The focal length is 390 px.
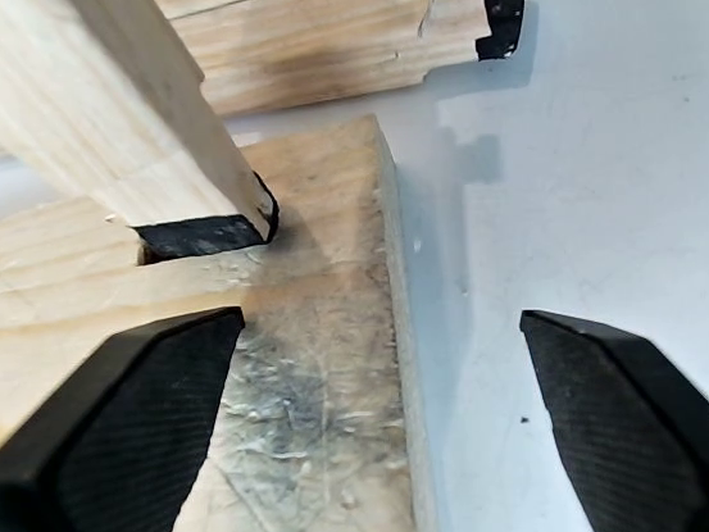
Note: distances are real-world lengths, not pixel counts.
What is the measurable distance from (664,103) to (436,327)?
0.112m

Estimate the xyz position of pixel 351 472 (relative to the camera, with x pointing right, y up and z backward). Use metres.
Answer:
(-0.001, -0.043, -0.079)

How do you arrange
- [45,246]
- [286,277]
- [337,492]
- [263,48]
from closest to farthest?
[337,492]
[286,277]
[45,246]
[263,48]

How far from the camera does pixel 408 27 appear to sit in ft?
0.491

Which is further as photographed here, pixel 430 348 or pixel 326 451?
pixel 430 348

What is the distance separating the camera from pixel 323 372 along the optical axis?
89mm

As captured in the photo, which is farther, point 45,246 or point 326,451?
point 45,246

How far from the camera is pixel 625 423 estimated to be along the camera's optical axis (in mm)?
58

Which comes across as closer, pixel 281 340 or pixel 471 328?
pixel 281 340

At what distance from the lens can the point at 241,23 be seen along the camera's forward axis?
168mm

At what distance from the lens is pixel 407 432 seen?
0.079m

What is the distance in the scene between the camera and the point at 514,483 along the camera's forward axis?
0.098 m

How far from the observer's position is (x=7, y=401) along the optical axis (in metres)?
0.108

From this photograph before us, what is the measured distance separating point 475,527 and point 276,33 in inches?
7.28

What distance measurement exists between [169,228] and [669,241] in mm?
146

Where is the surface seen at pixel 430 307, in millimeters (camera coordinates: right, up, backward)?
(25, -14, -127)

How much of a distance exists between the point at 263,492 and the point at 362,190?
0.256 feet

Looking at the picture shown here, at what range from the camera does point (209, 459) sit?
90 mm

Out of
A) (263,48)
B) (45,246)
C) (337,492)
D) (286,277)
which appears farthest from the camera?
(263,48)

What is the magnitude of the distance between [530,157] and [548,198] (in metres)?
0.018

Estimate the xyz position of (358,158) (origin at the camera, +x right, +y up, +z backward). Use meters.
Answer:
(0.001, 0.031, -0.116)

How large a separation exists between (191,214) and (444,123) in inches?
3.92

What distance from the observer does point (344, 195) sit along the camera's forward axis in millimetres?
109
